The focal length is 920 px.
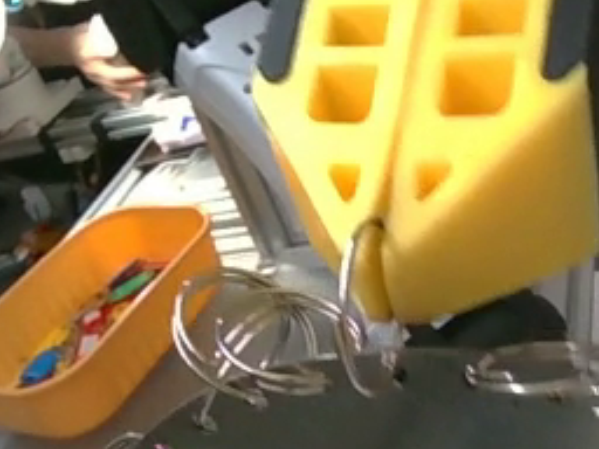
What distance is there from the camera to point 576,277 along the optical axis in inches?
26.82

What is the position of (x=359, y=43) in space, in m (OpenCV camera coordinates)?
(0.009, -0.028, 0.142)

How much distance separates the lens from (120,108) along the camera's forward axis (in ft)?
4.259

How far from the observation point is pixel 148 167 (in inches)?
44.55

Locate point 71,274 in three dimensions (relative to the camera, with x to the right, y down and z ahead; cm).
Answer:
(-21.0, 4.6, 87.7)

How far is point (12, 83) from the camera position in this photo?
133.9cm

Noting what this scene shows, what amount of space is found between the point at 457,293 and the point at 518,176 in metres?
0.019

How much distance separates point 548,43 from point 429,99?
1.8 centimetres

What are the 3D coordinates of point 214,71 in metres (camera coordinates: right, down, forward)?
(-0.043, -0.080, 0.481)

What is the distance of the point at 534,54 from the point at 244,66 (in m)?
0.365

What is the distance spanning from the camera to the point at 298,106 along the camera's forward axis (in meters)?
0.135

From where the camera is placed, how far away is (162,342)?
77.0 cm

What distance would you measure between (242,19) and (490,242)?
15.30 inches

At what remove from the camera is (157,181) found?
108.7 cm

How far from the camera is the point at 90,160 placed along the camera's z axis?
131.8cm

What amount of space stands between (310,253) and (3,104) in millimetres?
683

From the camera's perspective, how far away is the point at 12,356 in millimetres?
822
